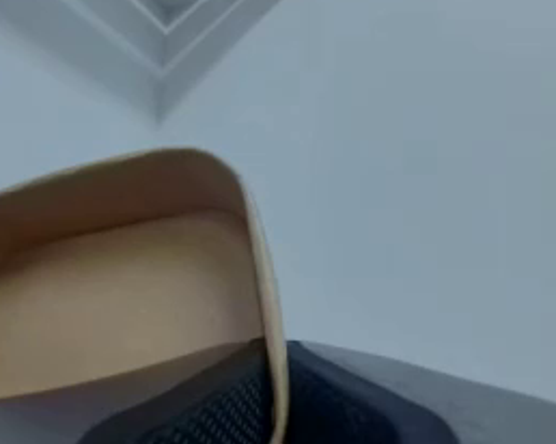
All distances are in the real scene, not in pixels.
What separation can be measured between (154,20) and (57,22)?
0.44 m

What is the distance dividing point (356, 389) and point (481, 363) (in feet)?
2.32

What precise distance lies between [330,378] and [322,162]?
0.70 meters

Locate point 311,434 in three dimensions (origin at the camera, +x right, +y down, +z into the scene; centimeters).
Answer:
(1.0, 6.4, 9.1)

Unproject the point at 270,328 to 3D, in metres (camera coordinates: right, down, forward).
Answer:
(-0.002, 0.034, 0.102)

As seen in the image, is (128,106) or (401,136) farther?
(128,106)

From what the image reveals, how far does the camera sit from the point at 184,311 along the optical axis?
5.32 inches

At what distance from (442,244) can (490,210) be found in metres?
0.13

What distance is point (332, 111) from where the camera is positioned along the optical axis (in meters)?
0.76

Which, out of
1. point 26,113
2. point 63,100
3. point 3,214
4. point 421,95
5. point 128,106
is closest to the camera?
point 3,214

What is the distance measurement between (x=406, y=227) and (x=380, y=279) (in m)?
0.12

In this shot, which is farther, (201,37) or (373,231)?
(201,37)

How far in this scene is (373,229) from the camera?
70.1 centimetres

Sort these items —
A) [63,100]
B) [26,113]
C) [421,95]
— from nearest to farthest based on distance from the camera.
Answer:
1. [26,113]
2. [63,100]
3. [421,95]

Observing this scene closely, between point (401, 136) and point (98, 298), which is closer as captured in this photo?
point (98, 298)

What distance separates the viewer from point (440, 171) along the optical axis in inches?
26.58

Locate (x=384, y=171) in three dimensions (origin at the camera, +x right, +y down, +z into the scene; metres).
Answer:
(0.242, -0.111, 0.709)

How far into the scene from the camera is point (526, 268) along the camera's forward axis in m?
0.60

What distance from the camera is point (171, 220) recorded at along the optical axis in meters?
0.14

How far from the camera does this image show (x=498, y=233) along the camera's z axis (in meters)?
0.62

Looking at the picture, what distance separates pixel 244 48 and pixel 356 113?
39.7 centimetres

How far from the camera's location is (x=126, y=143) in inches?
31.69

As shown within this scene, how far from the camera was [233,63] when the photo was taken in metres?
0.86
